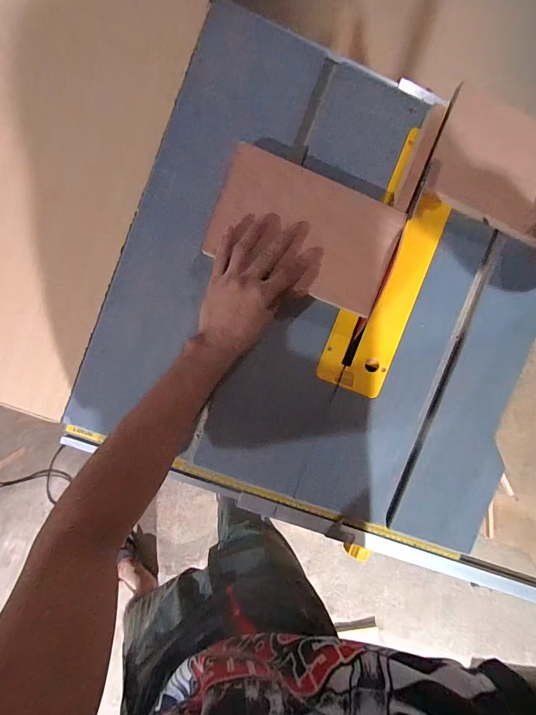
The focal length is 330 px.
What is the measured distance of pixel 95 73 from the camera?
40.1cm

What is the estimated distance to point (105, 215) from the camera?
1.357 feet

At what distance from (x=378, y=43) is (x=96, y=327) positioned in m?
1.48

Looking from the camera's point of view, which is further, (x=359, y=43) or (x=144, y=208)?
(x=359, y=43)

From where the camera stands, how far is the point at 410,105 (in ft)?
1.43

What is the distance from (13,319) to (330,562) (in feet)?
4.31

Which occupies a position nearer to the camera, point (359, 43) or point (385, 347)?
point (385, 347)

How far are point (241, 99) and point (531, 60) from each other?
2.16 metres

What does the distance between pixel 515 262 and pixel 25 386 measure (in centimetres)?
66.8

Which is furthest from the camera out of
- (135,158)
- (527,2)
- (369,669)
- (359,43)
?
(527,2)

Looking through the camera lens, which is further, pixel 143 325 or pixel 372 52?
pixel 372 52

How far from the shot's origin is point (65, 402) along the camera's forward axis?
1.401ft

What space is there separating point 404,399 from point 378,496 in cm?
14.6

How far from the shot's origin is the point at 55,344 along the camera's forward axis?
417mm

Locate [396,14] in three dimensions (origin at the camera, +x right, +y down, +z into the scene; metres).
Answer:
(0.469, -1.252, 1.215)

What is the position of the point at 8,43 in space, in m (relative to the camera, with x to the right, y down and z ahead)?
(-0.304, -0.369, 0.392)

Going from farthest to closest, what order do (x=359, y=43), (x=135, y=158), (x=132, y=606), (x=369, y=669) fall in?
1. (x=359, y=43)
2. (x=132, y=606)
3. (x=135, y=158)
4. (x=369, y=669)

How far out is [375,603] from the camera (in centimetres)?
126.2

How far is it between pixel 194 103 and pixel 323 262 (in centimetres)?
25.1

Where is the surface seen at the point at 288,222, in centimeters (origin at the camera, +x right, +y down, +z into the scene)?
(2.5, -16.7, 41.3)

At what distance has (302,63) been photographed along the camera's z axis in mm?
418

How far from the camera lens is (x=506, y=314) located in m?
0.47

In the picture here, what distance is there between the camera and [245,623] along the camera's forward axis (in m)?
0.51
